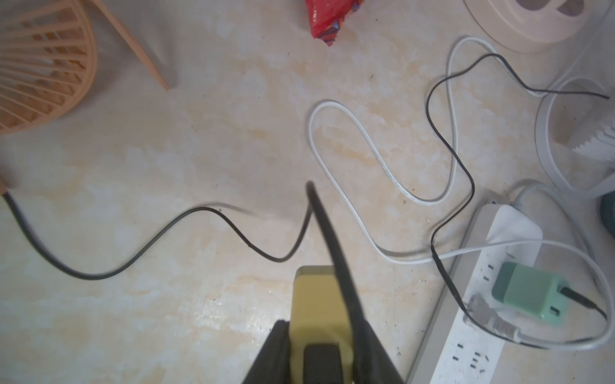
**Question:** Compared with the spot at 305,55, is the spot at 288,368 farther from the camera? Write 1 for yes and 0 for no.
**Answer:** 0

**Question:** Compared with the spot at 71,101, is the spot at 390,287 farther from the camera? Write 1 for yes and 0 for no.
**Answer:** 1

**Question:** Measure the straight-line distance from the spot at 305,55 to the spot at 112,209. Give it in centimeters. Digits only.
**Answer:** 20.7

**Question:** What distance is there between the spot at 71,101 and the spot at 390,287? Give it in centimeters. Digits only.
**Answer:** 30.4

**Question:** How far away does the spot at 334,96 sit from the point where this was shot? Give it in centimeters. Digits only.
**Answer:** 21.1

**Question:** Depth to the spot at 112,209, please. Give it in centimeters. Digits only.
**Answer:** 17.1

**Question:** Checking: how far is the spot at 65,184 from my camera right now? Give it in centimeters. Digits only.
**Answer:** 16.4

**Question:** Could you work out the distance between the spot at 334,96 and the spot at 288,368? Give it in centimeters. Digits only.
**Answer:** 20.5

